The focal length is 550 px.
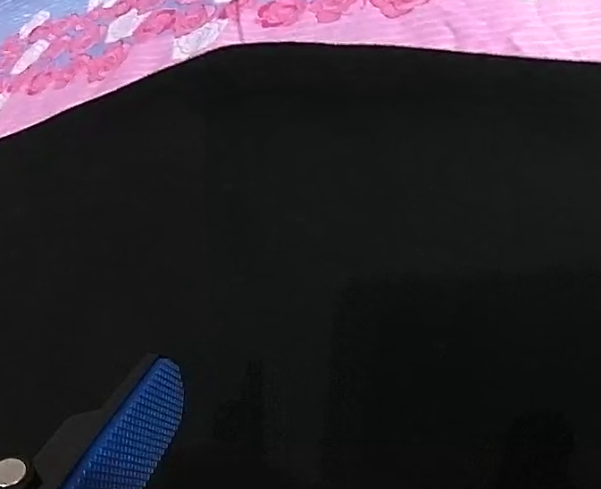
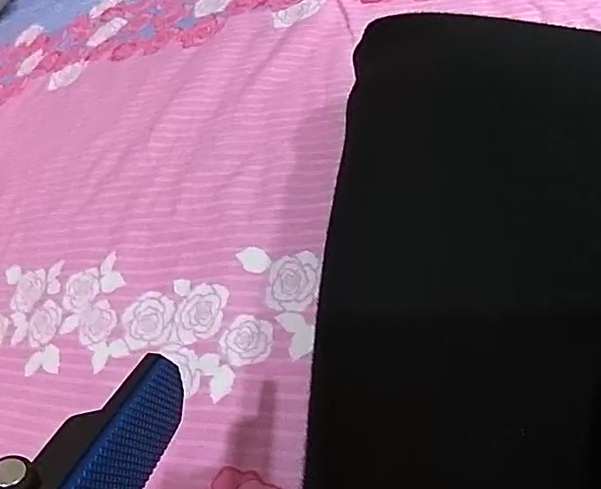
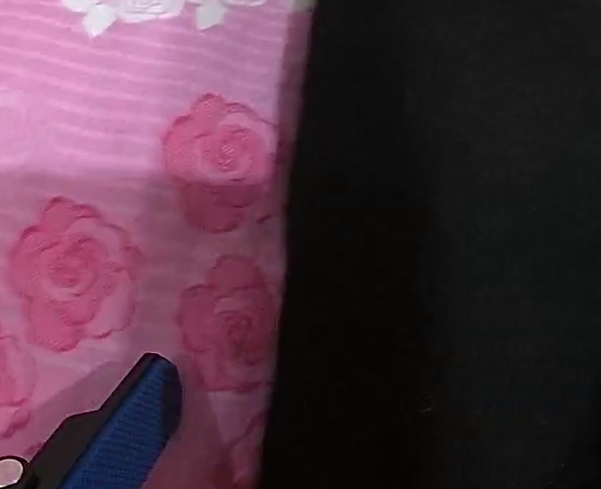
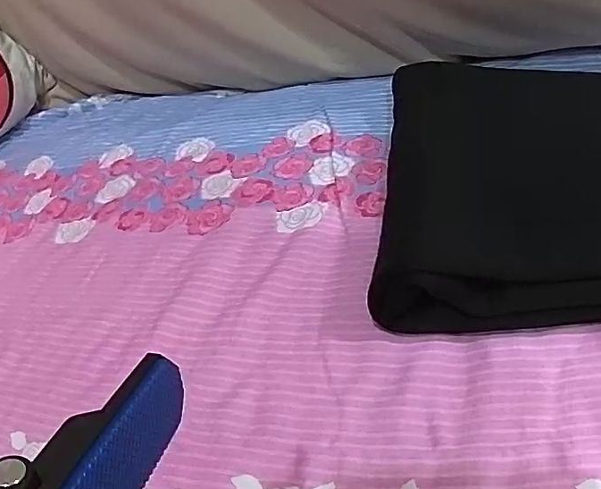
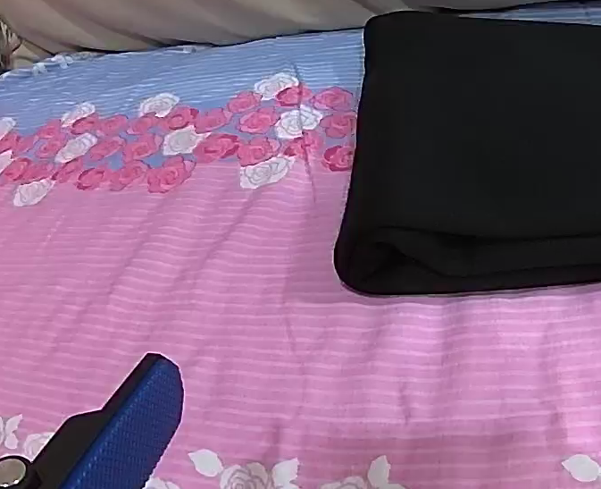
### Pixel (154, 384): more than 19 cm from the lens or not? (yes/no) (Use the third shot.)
no

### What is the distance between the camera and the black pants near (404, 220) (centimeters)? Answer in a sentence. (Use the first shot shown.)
That's 17.3 cm.

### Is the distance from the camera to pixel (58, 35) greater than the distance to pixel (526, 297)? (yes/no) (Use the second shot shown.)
yes

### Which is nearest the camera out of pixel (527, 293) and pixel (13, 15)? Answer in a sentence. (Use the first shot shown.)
Pixel (527, 293) sits closer.

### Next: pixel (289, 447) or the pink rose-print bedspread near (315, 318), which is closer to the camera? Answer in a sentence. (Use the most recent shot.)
It's pixel (289, 447).

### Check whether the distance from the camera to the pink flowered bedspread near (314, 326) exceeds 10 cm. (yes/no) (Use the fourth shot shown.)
yes

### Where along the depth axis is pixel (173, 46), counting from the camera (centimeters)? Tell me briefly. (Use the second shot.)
Maybe 35.6 cm.

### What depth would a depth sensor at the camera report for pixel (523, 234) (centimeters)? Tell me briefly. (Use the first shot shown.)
Depth: 15.7 cm.

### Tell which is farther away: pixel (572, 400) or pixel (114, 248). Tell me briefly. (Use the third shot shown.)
Pixel (114, 248), I'd say.

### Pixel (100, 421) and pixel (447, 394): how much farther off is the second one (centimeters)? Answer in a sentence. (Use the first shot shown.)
I'd say 5.1 cm.

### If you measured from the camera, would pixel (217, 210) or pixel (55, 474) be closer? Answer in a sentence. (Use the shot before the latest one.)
Pixel (55, 474) sits closer.

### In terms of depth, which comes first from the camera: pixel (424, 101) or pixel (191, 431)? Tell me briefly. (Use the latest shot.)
Closer: pixel (191, 431)

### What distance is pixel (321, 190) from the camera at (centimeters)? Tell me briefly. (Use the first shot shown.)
Roughly 19.1 cm.

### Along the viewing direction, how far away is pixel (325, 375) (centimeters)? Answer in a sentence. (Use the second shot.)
It's roughly 13.7 cm from the lens.

